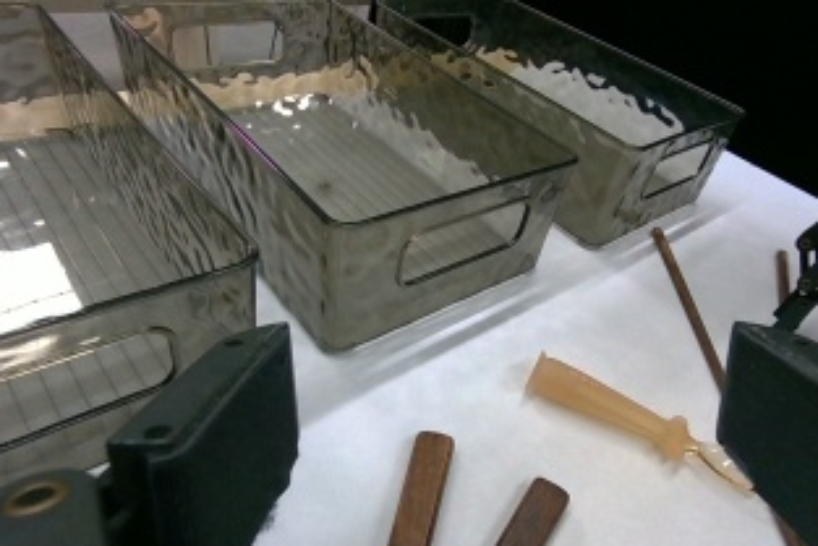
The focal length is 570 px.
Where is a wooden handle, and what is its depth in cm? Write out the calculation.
Location: (432, 450)
Endpoints: (392, 526), (432, 537)
Apparent size = √((432 - 392)² + (537 - 526)²) = 41 px
Actual size ≈ 1.5 cm
Distance from the camera = focal length · actual size / apparent size = 570 · 1.5 / 41 = 20.9 cm
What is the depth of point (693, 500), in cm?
25.0
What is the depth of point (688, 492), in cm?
25.3
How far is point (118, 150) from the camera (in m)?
0.29
